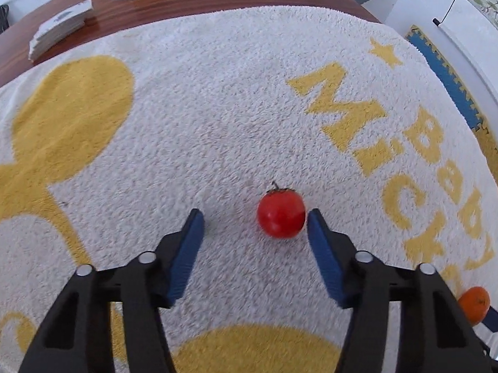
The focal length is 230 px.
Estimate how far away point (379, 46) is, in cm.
23.3
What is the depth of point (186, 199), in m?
0.13
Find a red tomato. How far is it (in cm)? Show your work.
Location: (281, 209)
Endpoints: (272, 236), (291, 189)
Span in the image = √((291 - 272)² + (236 - 189)²) = 51 px
Real span ≈ 2.7 cm
Distance from the camera = focal length × real span / span in the image = 230 × 2.7 / 51 = 12.2 cm
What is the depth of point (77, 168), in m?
0.13
